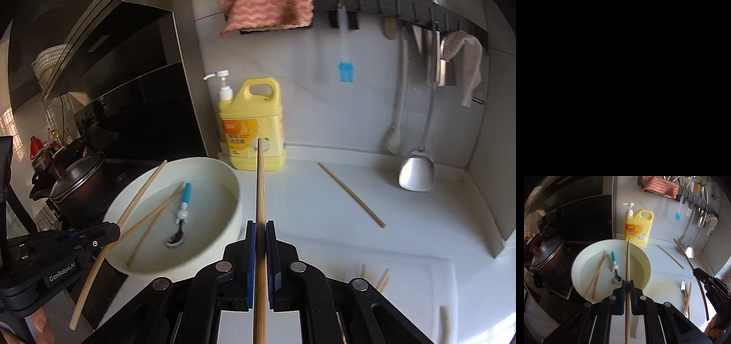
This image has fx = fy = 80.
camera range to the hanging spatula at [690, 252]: 41.6 cm
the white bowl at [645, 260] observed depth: 30.6 cm
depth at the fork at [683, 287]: 28.0 cm
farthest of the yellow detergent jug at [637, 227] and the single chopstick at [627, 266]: the yellow detergent jug
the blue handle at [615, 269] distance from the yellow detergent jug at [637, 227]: 23.2 cm
